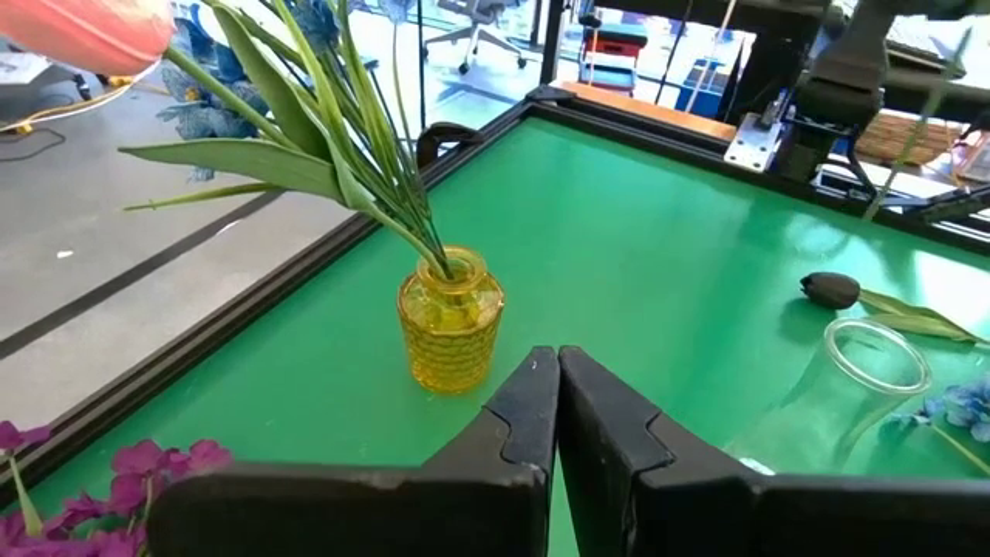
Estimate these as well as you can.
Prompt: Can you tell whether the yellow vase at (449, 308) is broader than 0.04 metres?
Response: Yes

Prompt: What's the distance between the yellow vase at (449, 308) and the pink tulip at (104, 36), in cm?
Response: 21.9 centimetres

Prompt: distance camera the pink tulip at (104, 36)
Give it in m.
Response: 0.129 metres

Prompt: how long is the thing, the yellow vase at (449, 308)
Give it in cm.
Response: 10.5 centimetres

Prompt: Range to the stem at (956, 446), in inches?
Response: 14.4 inches

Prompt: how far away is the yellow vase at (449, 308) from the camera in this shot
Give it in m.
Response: 0.320 metres

